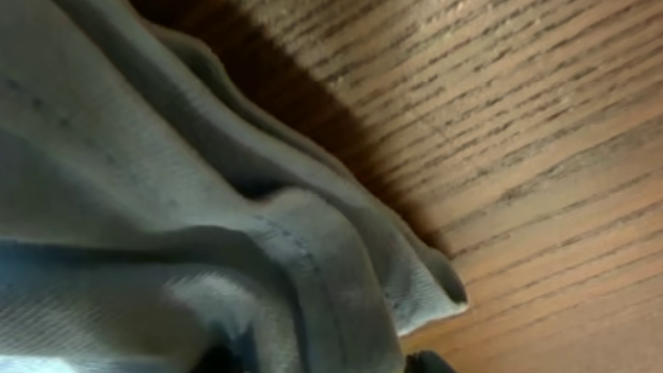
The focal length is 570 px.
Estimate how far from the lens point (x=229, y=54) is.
7 centimeters.
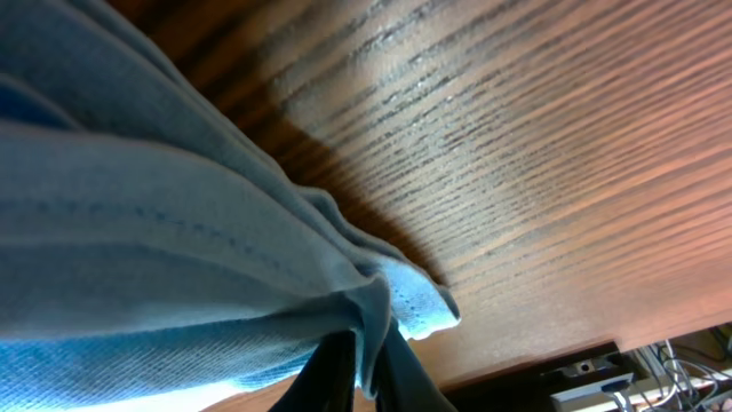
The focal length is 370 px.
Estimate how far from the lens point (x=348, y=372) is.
7 centimeters.
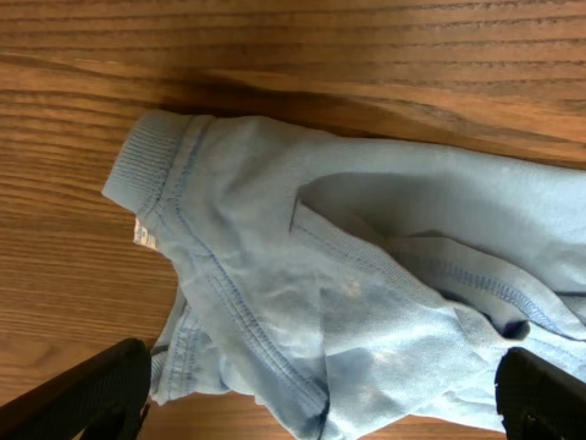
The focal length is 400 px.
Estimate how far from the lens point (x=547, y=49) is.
13 centimeters.
